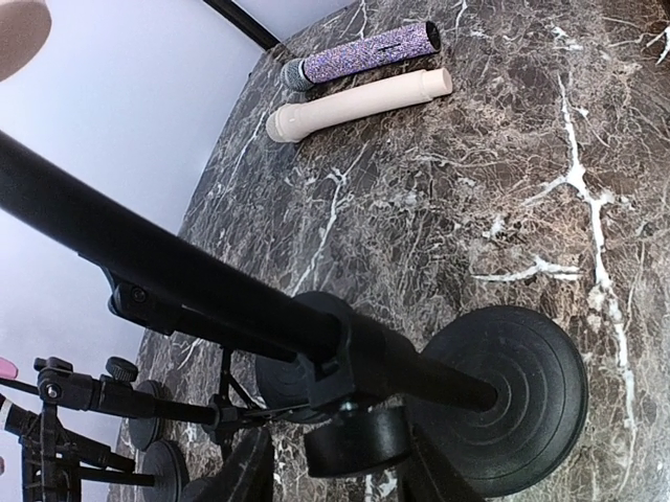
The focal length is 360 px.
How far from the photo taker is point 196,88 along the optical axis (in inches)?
25.36

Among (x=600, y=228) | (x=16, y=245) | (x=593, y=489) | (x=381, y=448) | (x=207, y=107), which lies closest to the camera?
(x=381, y=448)

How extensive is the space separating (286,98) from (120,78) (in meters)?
0.326

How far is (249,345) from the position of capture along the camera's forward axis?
245 millimetres

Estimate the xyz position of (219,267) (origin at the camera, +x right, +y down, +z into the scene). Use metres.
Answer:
(-0.022, 0.003, 0.072)

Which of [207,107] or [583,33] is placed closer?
[583,33]

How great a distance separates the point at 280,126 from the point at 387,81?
0.146 metres

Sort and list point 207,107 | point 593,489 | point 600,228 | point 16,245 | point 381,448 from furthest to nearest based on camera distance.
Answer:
1. point 207,107
2. point 16,245
3. point 600,228
4. point 593,489
5. point 381,448

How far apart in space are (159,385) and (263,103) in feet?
1.573

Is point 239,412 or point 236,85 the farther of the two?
point 236,85

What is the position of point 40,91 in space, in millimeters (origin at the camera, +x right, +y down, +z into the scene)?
(-482, -271, 428)

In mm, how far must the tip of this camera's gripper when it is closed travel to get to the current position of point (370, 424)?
22

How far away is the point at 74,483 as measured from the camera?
0.606 feet

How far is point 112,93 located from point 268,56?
0.327 metres

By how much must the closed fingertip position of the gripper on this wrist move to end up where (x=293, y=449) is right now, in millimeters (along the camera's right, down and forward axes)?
(-29, 108, 173)

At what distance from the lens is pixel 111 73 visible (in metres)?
0.518

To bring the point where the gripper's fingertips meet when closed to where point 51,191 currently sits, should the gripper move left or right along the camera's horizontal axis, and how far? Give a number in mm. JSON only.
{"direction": "left", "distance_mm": 50}

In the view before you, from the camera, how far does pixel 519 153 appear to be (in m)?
0.232

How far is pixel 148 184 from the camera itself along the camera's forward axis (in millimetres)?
588

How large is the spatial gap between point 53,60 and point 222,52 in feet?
1.188

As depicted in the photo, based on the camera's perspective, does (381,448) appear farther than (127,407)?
No

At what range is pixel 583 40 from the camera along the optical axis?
0.709ft

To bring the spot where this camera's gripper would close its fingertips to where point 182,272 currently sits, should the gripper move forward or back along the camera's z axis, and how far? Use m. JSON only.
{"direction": "back", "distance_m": 0.026}

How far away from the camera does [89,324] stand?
50.8 cm

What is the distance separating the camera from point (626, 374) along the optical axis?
0.451 feet

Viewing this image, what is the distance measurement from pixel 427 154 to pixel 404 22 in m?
0.242

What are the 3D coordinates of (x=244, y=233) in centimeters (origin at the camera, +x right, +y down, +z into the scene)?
(-10.2, -2.3, 44.0)
